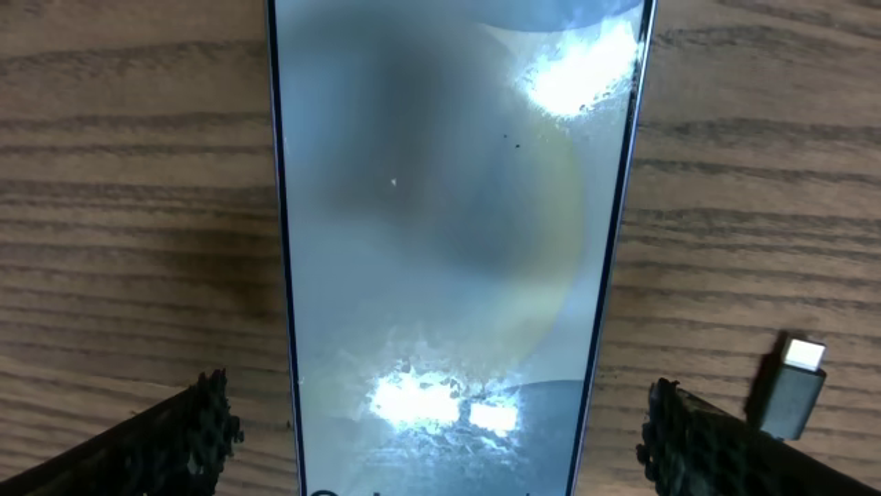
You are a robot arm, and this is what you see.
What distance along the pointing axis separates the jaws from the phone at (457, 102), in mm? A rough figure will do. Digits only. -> 26
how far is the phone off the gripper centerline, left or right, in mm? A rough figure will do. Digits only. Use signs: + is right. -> 4
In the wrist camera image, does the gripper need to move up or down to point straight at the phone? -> up
